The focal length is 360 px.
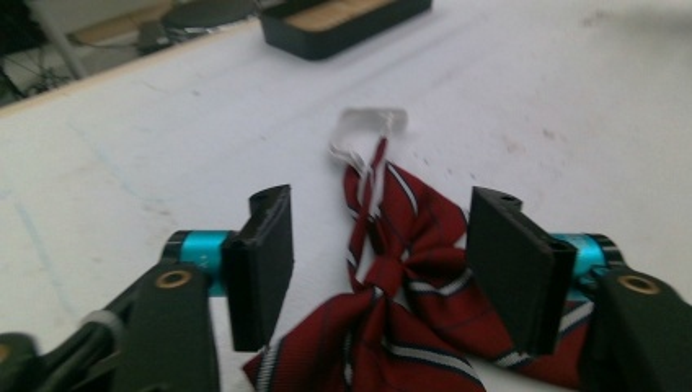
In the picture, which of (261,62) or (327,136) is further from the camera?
(261,62)

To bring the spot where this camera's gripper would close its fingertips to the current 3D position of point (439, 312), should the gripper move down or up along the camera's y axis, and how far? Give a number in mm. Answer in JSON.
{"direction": "down", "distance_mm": 42}

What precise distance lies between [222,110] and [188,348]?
0.878ft

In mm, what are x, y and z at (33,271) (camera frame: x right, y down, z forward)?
(-165, 40, 185)

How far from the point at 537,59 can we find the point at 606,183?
0.545 feet

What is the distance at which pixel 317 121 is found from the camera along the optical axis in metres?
0.271

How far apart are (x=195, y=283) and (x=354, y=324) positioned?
8.7 cm

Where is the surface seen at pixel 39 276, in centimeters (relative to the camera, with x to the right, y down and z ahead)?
(-15.9, 4.2, 18.3)

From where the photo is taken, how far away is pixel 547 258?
0.229 ft

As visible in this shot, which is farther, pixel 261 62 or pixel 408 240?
pixel 261 62

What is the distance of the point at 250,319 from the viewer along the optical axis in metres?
0.076

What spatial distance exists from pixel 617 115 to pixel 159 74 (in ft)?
1.293

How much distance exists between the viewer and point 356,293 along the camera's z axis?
0.148 metres

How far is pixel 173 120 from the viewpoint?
0.282 metres

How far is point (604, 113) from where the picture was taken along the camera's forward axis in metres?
0.263

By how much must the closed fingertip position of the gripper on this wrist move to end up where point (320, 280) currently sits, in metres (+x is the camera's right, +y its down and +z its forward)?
(-0.022, 0.034, 0.061)

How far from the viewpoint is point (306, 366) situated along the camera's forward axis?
0.117 m

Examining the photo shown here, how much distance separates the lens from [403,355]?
131 millimetres

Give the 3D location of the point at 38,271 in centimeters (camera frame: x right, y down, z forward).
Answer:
(-16.2, 4.0, 18.5)

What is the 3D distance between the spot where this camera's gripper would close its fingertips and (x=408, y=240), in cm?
7.4

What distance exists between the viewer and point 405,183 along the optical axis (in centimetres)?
20.2

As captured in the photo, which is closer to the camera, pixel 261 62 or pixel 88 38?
pixel 261 62

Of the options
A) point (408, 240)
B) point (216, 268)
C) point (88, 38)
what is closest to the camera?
point (216, 268)

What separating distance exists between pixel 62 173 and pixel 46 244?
0.066 metres

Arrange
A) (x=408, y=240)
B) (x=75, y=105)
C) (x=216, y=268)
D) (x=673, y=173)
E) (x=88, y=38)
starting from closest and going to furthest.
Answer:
(x=216, y=268) → (x=408, y=240) → (x=673, y=173) → (x=75, y=105) → (x=88, y=38)

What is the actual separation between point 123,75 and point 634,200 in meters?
0.424

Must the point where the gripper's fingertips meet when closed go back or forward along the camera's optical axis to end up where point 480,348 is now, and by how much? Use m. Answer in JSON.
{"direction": "forward", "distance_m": 0.027}
